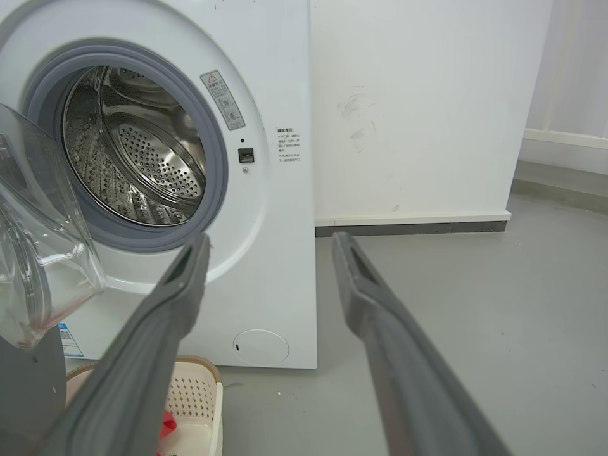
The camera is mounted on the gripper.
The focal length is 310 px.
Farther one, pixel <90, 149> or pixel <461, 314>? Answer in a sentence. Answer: Given pixel <90, 149> and pixel <461, 314>, the farther one from the lens is pixel <461, 314>.
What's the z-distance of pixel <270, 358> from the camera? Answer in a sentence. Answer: The camera depth at pixel <270, 358> is 65.9 cm.
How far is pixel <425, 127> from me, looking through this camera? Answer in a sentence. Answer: The depth of pixel <425, 127> is 102.7 cm.
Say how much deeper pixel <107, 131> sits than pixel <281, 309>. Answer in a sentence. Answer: The depth of pixel <107, 131> minus the depth of pixel <281, 309> comes out to 20.7 cm.
